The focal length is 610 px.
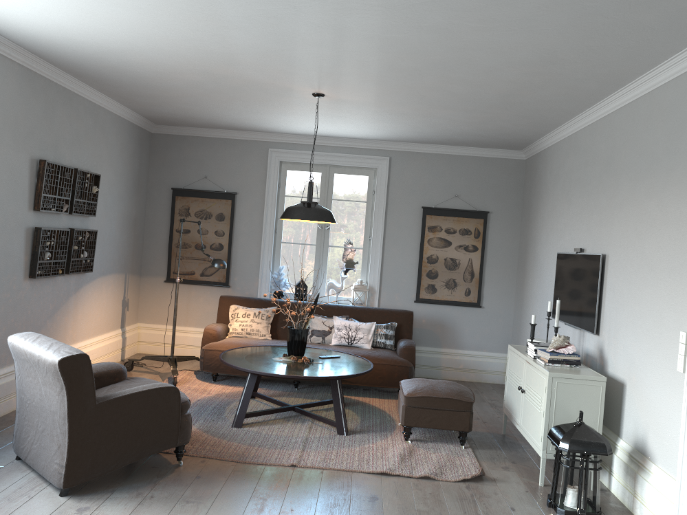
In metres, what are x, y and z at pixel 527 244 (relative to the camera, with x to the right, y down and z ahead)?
(2.05, -0.15, 6.78)

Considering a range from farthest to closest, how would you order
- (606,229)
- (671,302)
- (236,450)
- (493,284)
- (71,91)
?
(493,284), (71,91), (606,229), (236,450), (671,302)

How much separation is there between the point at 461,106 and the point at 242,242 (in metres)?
3.26

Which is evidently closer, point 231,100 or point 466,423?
point 466,423

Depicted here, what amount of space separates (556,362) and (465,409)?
2.56ft

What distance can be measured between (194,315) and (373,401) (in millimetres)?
2644

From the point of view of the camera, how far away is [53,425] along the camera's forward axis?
3.42 meters

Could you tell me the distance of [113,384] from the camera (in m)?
4.11

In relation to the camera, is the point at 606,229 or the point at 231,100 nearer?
the point at 606,229

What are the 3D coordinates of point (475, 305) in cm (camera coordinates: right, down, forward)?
(155, 56, 717)

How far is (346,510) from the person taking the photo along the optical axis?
3.45 meters

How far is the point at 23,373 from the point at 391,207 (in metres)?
4.52

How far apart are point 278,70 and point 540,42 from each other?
6.25 ft

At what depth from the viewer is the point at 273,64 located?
14.3 feet

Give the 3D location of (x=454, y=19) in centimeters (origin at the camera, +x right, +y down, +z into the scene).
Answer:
(59, -127, 324)

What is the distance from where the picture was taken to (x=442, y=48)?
372 centimetres

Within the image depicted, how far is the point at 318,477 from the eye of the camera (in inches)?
154

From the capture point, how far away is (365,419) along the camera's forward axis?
5.25m

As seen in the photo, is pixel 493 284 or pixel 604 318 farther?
pixel 493 284

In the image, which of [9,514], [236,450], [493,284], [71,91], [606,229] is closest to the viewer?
[9,514]

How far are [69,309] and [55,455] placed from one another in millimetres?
2511

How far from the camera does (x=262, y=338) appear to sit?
21.1 ft

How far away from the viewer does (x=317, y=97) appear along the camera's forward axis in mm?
5258
